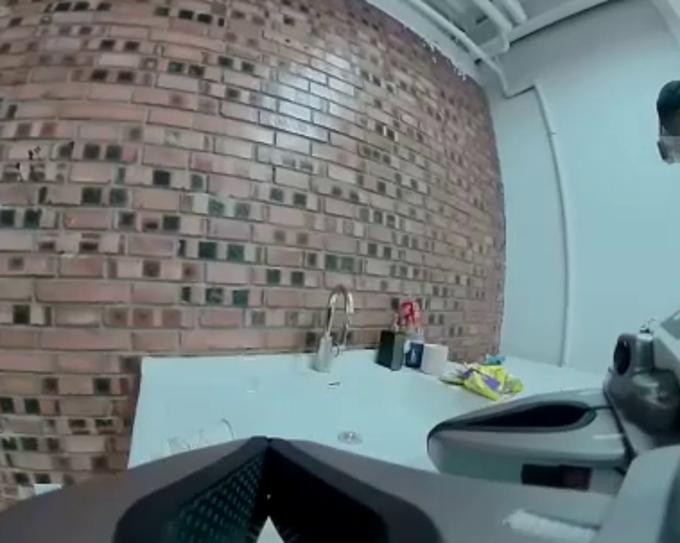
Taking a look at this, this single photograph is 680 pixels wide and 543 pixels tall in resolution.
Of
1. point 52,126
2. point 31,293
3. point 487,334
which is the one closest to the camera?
point 31,293

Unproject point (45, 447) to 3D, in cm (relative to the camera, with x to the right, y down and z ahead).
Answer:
(-72.7, 44.7, 33.5)

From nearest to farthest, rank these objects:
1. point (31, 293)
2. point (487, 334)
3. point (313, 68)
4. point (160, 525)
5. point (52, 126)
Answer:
point (160, 525) < point (31, 293) < point (52, 126) < point (313, 68) < point (487, 334)

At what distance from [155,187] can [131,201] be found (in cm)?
7.1

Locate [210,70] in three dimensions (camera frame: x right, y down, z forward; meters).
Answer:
(-0.347, -0.627, 0.670)

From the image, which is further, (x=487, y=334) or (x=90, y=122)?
(x=487, y=334)

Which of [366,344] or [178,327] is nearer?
[178,327]

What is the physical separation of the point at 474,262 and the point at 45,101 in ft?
5.97

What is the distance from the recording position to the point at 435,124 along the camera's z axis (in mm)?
1307

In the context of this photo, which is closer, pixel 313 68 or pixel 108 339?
pixel 108 339

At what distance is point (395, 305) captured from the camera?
3.457 ft

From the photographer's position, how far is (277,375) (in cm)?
67.7

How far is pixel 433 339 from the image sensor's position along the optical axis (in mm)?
1201

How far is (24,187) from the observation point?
1.198 ft

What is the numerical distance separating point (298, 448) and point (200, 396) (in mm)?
515

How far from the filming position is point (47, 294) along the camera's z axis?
0.40m

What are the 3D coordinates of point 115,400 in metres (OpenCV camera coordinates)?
(-0.548, 0.322, 0.474)

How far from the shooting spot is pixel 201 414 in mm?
415

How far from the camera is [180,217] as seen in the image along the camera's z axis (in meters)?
0.61

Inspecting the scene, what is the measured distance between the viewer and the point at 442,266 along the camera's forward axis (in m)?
1.25

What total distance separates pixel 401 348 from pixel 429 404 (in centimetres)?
26.6

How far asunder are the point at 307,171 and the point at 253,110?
251mm

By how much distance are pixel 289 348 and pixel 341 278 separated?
286 millimetres
